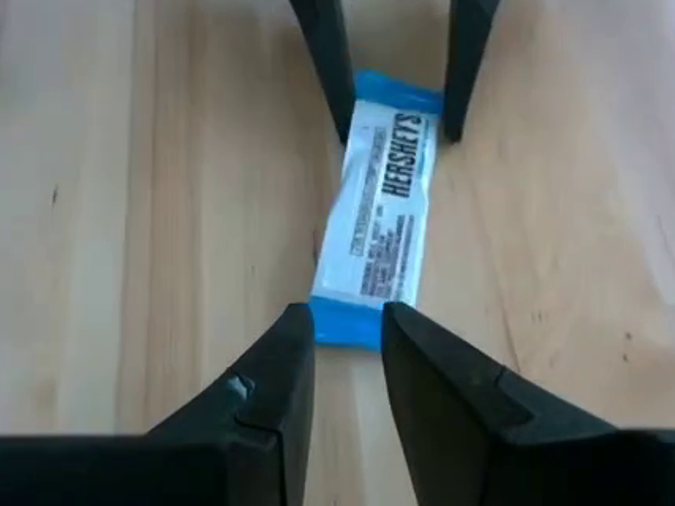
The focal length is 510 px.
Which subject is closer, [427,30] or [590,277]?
[590,277]

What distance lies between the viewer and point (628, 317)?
0.150 meters

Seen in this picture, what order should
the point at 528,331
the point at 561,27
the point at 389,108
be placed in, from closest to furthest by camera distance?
the point at 528,331
the point at 389,108
the point at 561,27

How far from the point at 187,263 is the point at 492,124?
113mm

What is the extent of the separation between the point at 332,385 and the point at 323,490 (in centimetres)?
2.7

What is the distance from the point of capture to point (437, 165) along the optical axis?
0.569ft

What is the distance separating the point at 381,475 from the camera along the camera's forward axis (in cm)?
13.7

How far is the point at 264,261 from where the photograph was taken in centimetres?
16.3

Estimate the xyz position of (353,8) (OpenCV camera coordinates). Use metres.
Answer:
(0.006, -0.098, 0.205)

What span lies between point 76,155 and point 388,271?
123 millimetres

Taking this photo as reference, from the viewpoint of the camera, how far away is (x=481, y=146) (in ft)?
0.575

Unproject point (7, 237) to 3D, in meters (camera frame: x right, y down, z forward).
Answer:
(-0.114, -0.005, 0.172)

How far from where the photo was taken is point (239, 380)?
2.77 inches

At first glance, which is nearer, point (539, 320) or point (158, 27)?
point (539, 320)

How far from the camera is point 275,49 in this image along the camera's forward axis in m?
0.199

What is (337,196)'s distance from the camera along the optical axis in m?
0.159

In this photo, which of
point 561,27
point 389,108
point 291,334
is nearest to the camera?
point 291,334

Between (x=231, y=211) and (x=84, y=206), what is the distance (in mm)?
53

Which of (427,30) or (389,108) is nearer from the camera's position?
(389,108)

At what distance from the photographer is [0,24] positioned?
8.48 inches

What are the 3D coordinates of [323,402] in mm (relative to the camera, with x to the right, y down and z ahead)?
(-4, 42, 145)

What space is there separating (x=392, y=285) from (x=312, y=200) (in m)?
0.043

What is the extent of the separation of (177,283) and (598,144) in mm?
144
